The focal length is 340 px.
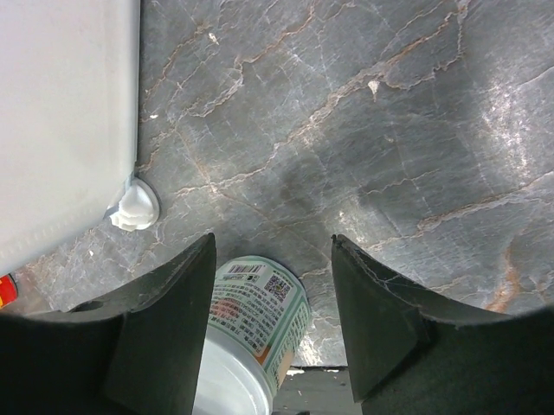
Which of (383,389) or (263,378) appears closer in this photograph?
(383,389)

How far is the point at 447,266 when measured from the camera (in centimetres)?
16.0

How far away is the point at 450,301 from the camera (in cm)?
8.1

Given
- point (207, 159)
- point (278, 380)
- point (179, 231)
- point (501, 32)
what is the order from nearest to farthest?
point (501, 32) → point (278, 380) → point (207, 159) → point (179, 231)

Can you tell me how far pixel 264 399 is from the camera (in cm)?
14.6

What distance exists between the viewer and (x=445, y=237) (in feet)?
0.508

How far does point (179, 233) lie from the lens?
225 millimetres

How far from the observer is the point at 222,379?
14.8 cm

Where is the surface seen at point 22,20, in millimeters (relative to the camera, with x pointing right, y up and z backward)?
(-93, 68, -122)

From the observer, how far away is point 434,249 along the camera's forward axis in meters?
0.159

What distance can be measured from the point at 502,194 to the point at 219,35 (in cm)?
14.3

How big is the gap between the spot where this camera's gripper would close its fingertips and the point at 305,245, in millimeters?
42

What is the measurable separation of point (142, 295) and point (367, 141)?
0.370 feet

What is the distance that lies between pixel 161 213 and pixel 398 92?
0.529 feet

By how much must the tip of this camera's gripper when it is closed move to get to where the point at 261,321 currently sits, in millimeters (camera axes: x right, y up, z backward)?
(-5, -37, -13)

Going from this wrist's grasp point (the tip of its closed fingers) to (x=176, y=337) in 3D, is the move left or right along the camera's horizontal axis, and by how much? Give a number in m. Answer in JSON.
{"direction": "left", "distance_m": 0.025}

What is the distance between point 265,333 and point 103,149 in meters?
0.128

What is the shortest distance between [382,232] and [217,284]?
9.1 cm

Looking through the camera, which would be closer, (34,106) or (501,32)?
(501,32)

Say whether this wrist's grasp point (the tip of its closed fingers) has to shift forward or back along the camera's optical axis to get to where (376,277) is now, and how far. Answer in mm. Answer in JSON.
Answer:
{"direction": "back", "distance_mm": 53}

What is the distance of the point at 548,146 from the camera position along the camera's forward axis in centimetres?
12.5

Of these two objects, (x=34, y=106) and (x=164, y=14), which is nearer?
(x=34, y=106)

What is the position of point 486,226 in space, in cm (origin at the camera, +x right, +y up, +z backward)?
(9.1, -0.8, -14.5)

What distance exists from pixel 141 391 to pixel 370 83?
134mm

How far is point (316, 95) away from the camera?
0.499ft

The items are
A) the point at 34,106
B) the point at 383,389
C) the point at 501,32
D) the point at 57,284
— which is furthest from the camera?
the point at 57,284

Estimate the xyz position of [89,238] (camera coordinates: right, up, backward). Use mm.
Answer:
(-151, -24, -270)
